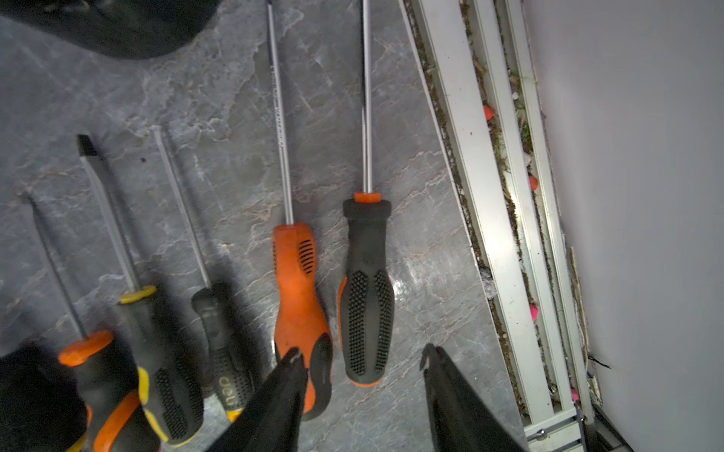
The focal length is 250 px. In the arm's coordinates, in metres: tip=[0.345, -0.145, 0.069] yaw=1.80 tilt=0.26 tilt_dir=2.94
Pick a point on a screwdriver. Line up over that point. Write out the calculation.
Screwdriver: pixel (366, 293)
Going straight down, the gripper lands at: (357, 317)
Gap right in the image: about 0.004 m
Gap up in the image: about 0.010 m
Image right, in the arm's axes = (cos(yaw), sin(yaw)) = (cos(1.80), sin(1.80)) = (-0.227, 0.974)
Image up, in the arm's axes = (-sin(yaw), cos(yaw)) = (-0.974, -0.227)
Move = gap right * image right + gap up * image up = 0.004 * (-0.227, 0.974) + 0.010 * (-0.974, -0.227) = (-0.011, 0.002) m
Target = tip + move = (0.345, -0.145) + (-0.011, 0.002) = (0.334, -0.143) m
Length of the move = sqrt((-0.011)^2 + 0.002^2) = 0.011 m
Lined up already (within 0.02 m)? 0.011 < 0.02, so yes
